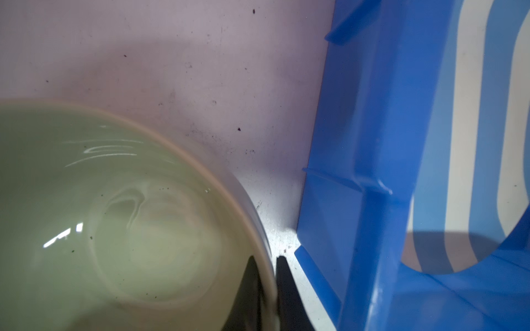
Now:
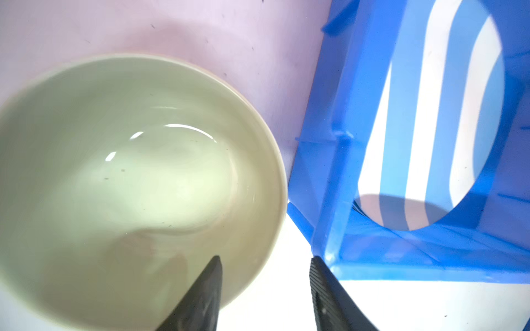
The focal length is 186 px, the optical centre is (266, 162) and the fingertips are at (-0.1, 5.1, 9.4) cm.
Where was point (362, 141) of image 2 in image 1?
[404, 199]
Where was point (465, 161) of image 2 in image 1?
[514, 178]
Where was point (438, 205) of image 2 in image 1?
[486, 236]
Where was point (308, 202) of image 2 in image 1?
[326, 255]
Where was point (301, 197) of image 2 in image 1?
[314, 243]
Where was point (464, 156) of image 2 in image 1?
[513, 173]
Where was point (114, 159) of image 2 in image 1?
[83, 227]
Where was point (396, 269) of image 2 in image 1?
out of view
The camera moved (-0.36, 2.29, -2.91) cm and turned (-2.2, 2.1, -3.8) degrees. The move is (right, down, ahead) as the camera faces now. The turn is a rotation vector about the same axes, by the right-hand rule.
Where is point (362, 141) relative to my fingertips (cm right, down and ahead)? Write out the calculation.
Same point in image 1: (404, 199)
Lens distortion: small
Corrected for the turn = (404, 199) rotated by (2.2, -2.1, 3.8) degrees = (390, 199)
Shift in y = 199 - 141 = 58 px
Pixels from centre = 199 - 162 = 37 px
Depth = (focal length · move down - pixels from centre · move ahead) / shift = (186 · 2.29 - 37 · (-2.91)) / 58 = (425.94 - (-107.67)) / 58 = 533.61 / 58 = 9.2 cm
Right of the camera = (x - centre x) · depth / focal length = (362 - 266) · 9.2 / 186 = 4.7 cm
Down from the camera = (y - centre y) · depth / focal length = (141 - 162) · 9.2 / 186 = -1.0 cm
From the fingertips = (right, down, depth) - fingertips = (4.7, -1.0, 9.2) - (-0.1, 5.1, 9.4) = (4.8, -6.1, -0.2) cm
If I closed now, would that point be between the fingertips? no
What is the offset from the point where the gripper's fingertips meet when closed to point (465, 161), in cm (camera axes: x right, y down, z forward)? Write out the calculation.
Same point in image 1: (514, 178)
Lens distortion: small
Corrected for the turn = (514, 178) rotated by (2.2, -2.1, 3.8) degrees = (494, 186)
Shift in x = 494 - 465 = 29 px
Pixels from centre = 494 - 266 = 228 px
Depth = (focal length · move right - pixels from centre · move ahead) / shift = (186 · (-0.36) - 228 · (-2.91)) / 29 = (-66.96 - (-663.48)) / 29 = 596.52 / 29 = 20.6 cm
Right of the camera = (x - centre x) · depth / focal length = (465 - 266) · 20.6 / 186 = 22.0 cm
Down from the camera = (y - centre y) · depth / focal length = (161 - 162) · 20.6 / 186 = -0.1 cm
From the fingertips = (right, down, depth) - fingertips = (22.0, -0.1, 20.6) - (-0.1, 5.1, 9.4) = (22.1, -5.2, 11.2) cm
If I closed now, would that point be between the fingertips? no
